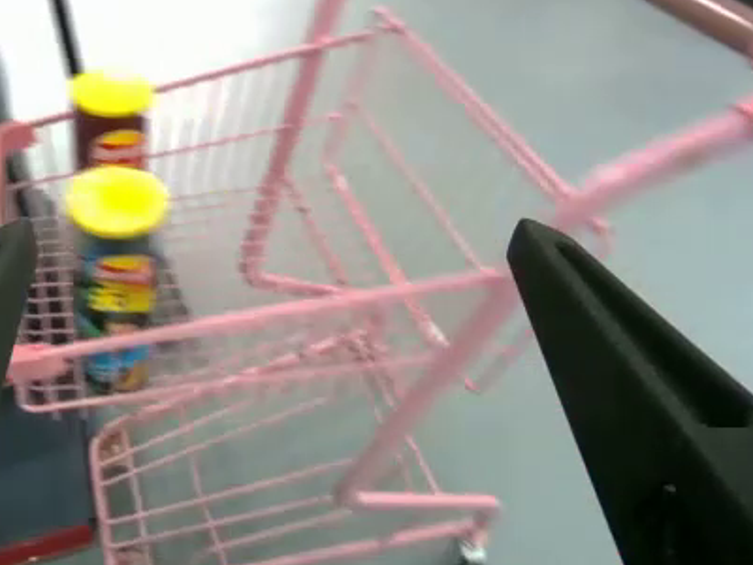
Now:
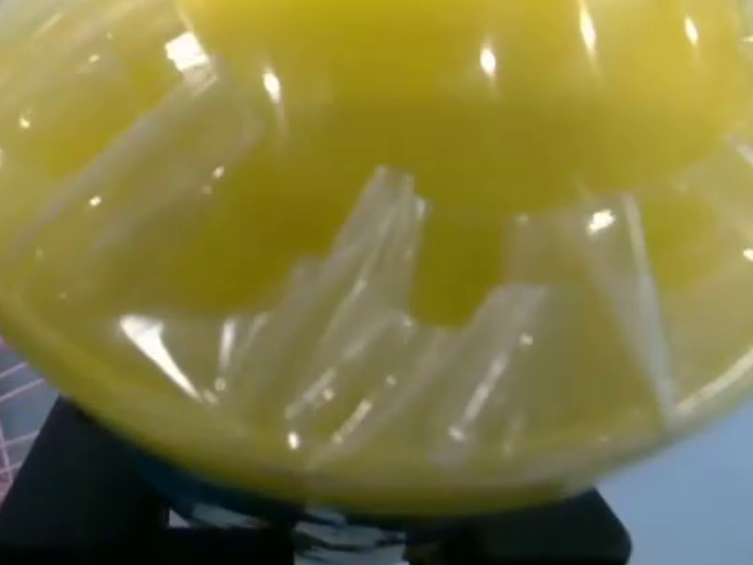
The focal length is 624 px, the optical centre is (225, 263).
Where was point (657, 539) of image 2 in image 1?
out of view
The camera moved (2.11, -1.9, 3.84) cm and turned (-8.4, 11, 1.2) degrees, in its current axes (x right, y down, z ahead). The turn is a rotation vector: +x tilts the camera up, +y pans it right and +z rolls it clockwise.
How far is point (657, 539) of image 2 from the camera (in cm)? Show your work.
Same point in image 1: out of view, so can't triangulate
Estimated depth ~ 101.6 cm
